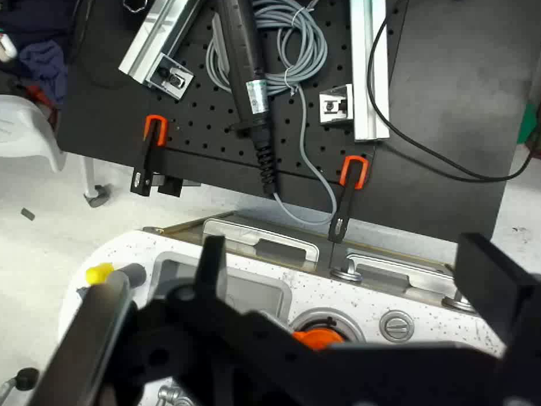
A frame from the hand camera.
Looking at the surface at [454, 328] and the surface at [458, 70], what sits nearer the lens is the surface at [458, 70].
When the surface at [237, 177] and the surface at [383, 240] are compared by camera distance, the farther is the surface at [383, 240].
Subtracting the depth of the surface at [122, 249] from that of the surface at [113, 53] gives -18.1 centimetres.
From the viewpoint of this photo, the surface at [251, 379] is 8.5 centimetres away.
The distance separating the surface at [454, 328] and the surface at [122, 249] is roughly 58.2 centimetres.
